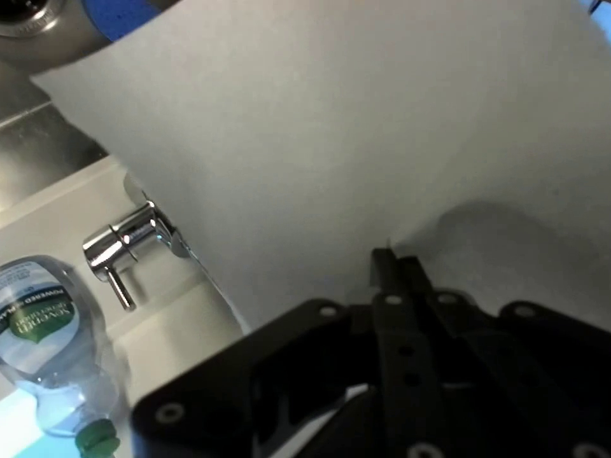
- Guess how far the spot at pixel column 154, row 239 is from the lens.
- around 19.2 inches
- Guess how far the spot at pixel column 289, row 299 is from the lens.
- around 7.2 inches
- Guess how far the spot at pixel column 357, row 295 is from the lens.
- around 7.1 inches
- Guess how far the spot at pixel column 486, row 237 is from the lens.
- around 6.7 inches
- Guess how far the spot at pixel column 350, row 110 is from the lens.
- around 6.5 inches
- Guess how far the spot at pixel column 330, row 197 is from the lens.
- around 6.8 inches
